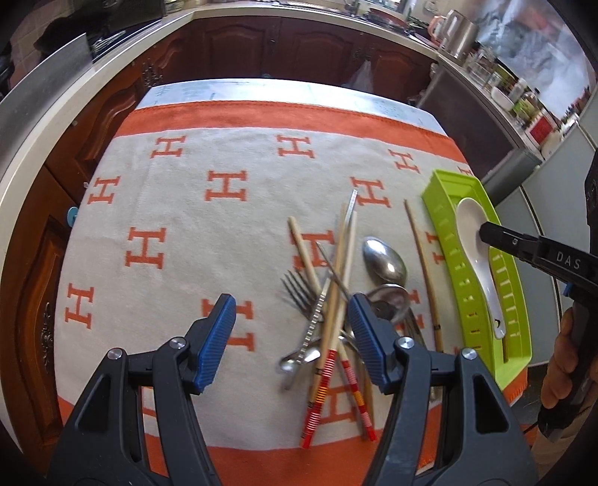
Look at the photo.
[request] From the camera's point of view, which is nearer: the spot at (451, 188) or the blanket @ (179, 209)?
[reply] blanket @ (179, 209)
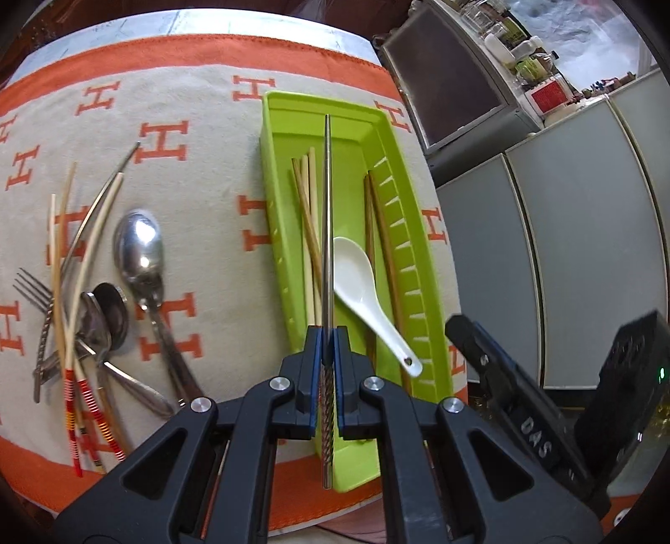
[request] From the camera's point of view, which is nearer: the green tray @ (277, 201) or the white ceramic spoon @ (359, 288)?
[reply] green tray
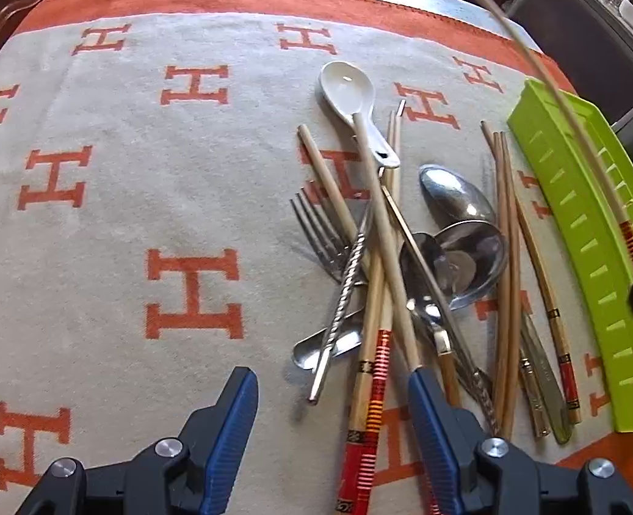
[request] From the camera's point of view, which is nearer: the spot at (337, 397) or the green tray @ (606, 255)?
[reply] spot at (337, 397)
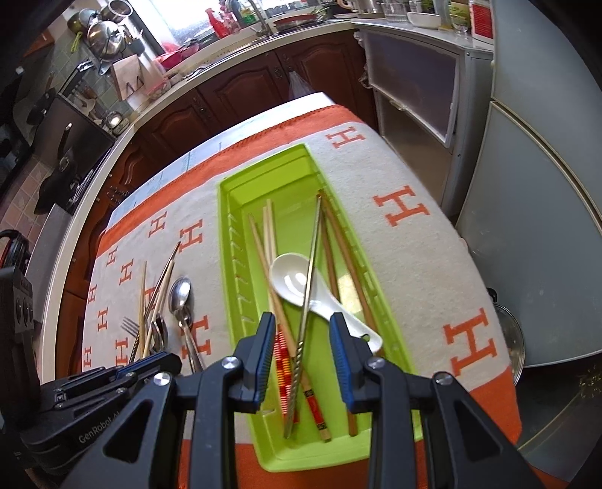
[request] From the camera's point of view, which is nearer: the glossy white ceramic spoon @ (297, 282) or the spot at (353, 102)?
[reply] glossy white ceramic spoon @ (297, 282)
